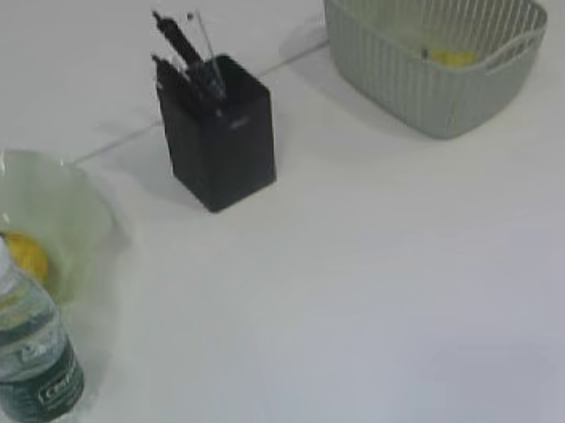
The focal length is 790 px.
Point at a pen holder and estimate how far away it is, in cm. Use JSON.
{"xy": [220, 145], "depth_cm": 67.6}
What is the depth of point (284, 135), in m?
0.797
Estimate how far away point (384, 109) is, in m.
0.816
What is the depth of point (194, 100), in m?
0.675
